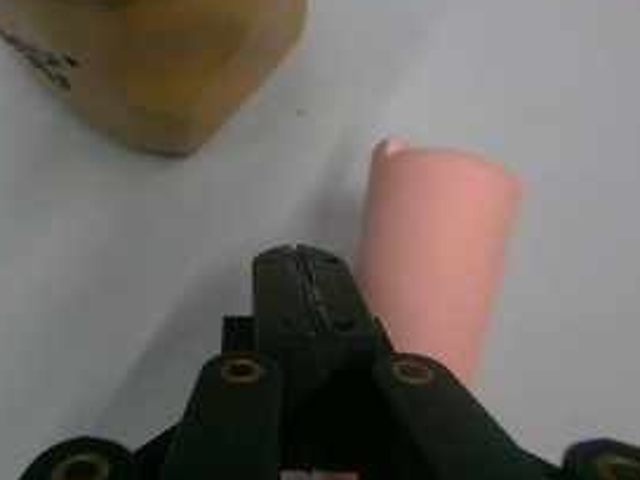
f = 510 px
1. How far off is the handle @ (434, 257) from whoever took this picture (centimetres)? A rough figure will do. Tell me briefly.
9 cm, roughly.
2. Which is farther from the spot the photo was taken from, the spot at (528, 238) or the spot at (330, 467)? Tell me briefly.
The spot at (528, 238), it's more distant.
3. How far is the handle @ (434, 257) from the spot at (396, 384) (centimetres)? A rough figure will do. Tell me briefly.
Looks like 3 cm.
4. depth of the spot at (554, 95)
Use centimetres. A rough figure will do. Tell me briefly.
That's 15 cm.
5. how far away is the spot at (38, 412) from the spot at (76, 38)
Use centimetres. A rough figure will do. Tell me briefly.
Roughly 8 cm in a straight line.
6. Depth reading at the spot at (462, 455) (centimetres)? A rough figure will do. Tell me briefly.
Around 6 cm.
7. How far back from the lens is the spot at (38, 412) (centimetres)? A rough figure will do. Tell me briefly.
About 11 cm.
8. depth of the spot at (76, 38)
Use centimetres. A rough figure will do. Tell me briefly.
Around 9 cm.
